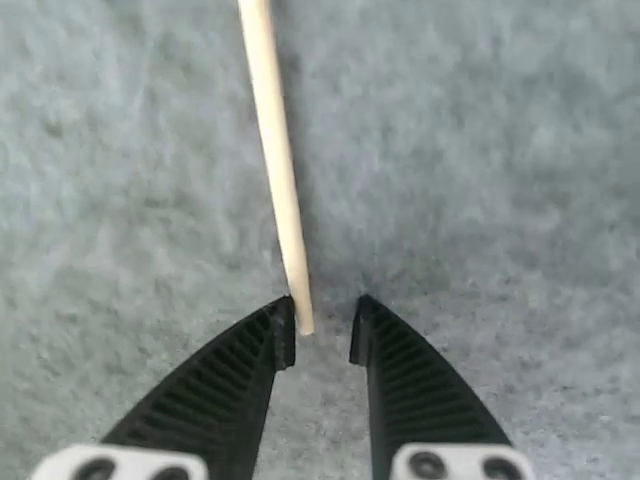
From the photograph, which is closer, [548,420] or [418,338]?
[418,338]

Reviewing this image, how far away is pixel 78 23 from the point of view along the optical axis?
9.9 centimetres

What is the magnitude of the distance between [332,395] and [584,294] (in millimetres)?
78

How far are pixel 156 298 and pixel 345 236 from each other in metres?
0.060

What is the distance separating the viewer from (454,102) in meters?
0.096

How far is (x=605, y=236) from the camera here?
0.106 meters

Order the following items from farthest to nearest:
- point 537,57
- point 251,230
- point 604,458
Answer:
1. point 604,458
2. point 251,230
3. point 537,57

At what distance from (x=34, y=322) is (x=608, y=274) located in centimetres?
16.6

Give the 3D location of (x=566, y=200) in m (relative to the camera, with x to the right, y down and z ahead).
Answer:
(0.054, -0.009, 0.103)

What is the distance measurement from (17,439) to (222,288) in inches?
4.86

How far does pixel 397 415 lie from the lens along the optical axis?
0.086 meters

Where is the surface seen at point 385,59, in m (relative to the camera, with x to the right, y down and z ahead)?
(0.011, -0.038, 0.094)

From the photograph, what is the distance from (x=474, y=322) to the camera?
0.399 feet

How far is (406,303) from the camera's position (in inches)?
4.78

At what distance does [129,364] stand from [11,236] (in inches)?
2.04

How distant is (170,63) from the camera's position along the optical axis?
0.100m

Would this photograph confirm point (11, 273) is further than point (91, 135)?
Yes

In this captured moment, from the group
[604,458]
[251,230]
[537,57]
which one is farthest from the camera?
[604,458]

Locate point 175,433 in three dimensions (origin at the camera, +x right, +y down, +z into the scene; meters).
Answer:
(-0.027, 0.034, 0.080)

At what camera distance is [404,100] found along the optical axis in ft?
0.319

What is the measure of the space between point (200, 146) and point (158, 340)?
0.217 ft

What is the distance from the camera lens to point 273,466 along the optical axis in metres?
0.163

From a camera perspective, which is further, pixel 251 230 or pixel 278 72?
pixel 251 230
